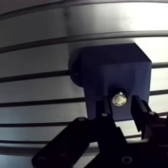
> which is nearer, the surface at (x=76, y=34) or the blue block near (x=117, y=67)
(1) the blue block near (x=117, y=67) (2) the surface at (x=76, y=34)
(1)
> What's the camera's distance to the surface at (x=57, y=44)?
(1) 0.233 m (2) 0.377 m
(1)
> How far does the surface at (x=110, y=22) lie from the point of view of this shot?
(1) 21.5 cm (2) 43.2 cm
(1)
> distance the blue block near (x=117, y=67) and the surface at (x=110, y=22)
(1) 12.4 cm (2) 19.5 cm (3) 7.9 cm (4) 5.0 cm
(3)
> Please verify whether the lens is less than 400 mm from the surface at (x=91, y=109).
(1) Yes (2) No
(1)
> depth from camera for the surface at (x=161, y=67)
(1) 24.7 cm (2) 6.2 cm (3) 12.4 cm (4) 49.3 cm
(1)
